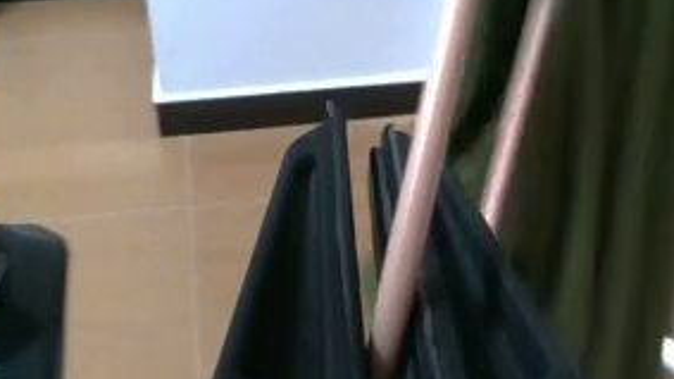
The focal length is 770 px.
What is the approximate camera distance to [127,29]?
2189 millimetres

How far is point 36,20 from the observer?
7.474 feet

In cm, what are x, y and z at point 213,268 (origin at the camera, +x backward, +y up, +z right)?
(-147.4, -15.0, -23.8)

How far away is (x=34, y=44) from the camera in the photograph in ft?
7.096

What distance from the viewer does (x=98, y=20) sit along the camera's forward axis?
225.2cm

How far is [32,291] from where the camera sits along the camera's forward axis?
49.3cm

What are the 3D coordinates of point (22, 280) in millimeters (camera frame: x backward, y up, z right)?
(-497, -59, -205)

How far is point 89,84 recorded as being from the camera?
1.988m

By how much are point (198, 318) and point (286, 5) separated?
70.0cm

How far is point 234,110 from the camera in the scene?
179.1cm

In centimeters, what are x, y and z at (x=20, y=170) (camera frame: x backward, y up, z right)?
(-173.1, 4.3, -72.1)

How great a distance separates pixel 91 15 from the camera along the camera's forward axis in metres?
2.268

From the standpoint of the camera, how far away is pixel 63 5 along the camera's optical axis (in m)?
2.334
